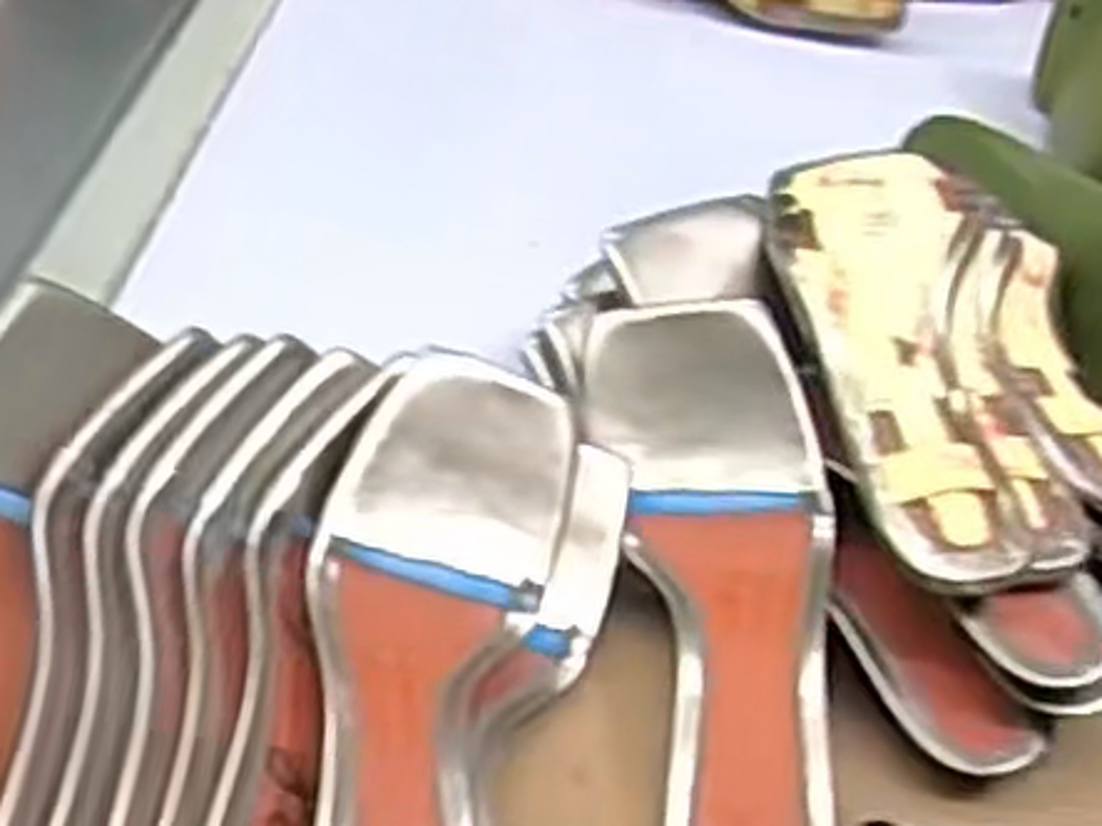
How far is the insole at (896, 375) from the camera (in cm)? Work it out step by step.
Edge pixels: (849, 154), (940, 591)
Actual size ≈ 15.7 cm
Size in the image = √((940 − 849)² + (591 − 154)²) = 446 px
Focal length ≈ 1620 px
Depth = focal length × actual size / size in the image = 1620 × 15.7 / 446 = 57.0 cm
